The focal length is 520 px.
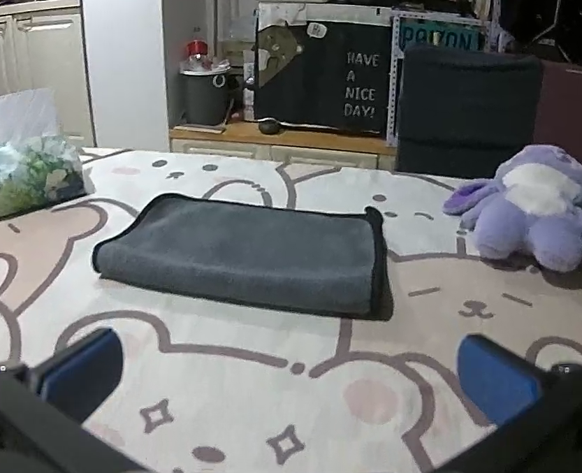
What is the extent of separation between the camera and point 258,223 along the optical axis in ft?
2.061

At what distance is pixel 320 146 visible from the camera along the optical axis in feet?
7.637

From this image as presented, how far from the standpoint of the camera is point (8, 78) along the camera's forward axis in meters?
2.478

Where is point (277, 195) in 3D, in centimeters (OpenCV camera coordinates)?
(-1.9, -5.7, 71.4)

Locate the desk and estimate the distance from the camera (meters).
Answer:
[292, 392], 0.410 meters

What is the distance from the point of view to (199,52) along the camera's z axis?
2423 mm

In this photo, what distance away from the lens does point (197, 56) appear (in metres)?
2.392

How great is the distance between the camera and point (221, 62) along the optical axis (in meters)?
2.417

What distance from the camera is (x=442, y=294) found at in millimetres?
523

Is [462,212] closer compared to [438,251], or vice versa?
[438,251]

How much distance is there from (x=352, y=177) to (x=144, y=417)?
0.500m

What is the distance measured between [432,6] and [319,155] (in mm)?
892

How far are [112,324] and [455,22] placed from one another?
1.996 meters

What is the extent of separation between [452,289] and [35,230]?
1.693ft

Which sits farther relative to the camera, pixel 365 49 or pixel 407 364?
pixel 365 49

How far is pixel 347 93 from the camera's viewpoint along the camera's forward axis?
2.275 metres

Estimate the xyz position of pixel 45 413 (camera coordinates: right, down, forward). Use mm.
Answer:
(-39, 28, 73)

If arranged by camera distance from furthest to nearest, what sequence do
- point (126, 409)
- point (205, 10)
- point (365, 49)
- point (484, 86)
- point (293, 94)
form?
1. point (205, 10)
2. point (293, 94)
3. point (365, 49)
4. point (484, 86)
5. point (126, 409)

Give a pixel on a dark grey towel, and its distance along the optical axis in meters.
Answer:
[245, 251], 0.564 meters
